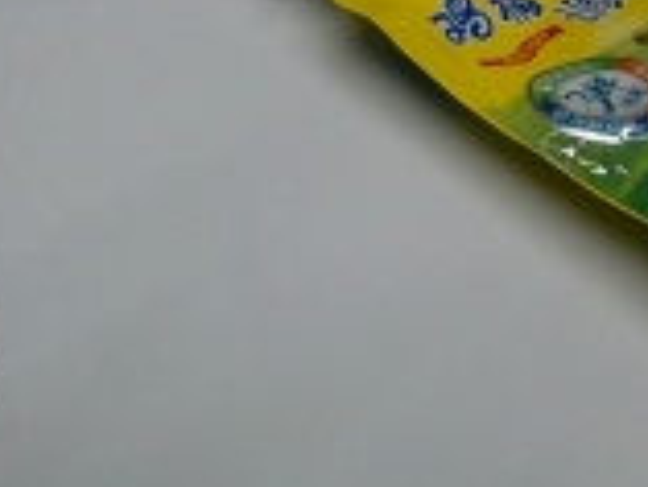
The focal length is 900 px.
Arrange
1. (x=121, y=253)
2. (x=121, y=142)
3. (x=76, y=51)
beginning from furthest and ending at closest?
(x=76, y=51) > (x=121, y=142) > (x=121, y=253)

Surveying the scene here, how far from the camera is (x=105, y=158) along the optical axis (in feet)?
0.74

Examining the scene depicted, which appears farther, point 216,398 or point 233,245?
point 233,245

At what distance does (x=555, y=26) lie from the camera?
282mm

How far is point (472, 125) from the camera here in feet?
0.84

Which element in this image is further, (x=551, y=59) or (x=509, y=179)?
(x=551, y=59)

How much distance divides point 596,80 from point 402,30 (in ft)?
0.19

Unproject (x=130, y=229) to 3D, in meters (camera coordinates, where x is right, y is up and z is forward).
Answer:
(-0.046, 0.003, 0.211)

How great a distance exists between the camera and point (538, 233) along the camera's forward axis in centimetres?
22.9

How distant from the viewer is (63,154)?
8.88 inches

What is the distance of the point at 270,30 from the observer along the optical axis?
27.4cm

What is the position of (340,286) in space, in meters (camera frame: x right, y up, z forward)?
(0.004, -0.010, 0.208)

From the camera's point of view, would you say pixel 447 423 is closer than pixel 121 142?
Yes

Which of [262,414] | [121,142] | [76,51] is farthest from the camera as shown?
[76,51]

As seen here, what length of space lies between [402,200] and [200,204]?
0.05 meters

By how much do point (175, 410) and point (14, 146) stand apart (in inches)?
3.49

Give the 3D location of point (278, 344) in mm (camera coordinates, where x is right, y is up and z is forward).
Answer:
(-10, -22, 195)

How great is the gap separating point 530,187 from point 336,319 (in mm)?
73

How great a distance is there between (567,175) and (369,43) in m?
0.07

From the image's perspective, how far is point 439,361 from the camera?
197 millimetres

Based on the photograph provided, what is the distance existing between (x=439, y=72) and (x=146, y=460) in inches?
5.22

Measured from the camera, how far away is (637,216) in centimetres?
21.5

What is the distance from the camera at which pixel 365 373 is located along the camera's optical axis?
0.631 feet
